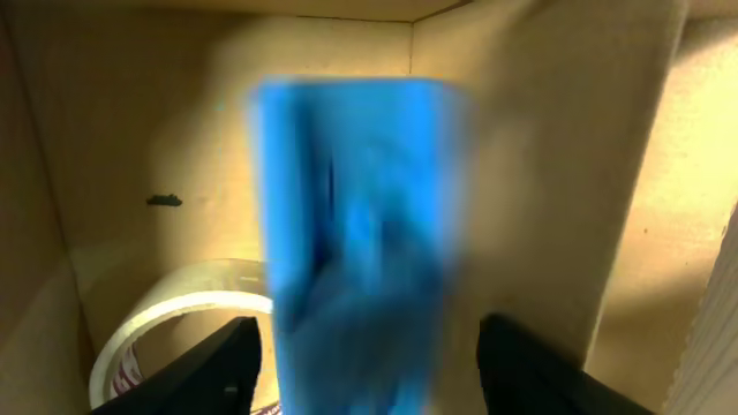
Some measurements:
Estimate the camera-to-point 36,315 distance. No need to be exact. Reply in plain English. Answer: From the lens, point 36,315 is about 120 millimeters away.
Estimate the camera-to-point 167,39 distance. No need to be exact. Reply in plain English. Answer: From the lens, point 167,39 is about 123 millimeters away.
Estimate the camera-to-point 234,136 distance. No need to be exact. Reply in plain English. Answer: From the lens, point 234,136 is about 137 millimeters away.
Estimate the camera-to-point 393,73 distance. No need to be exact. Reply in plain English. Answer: From the lens, point 393,73 is about 141 millimeters away.
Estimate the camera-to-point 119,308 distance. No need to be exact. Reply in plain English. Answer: From the lens, point 119,308 is about 148 millimeters away.
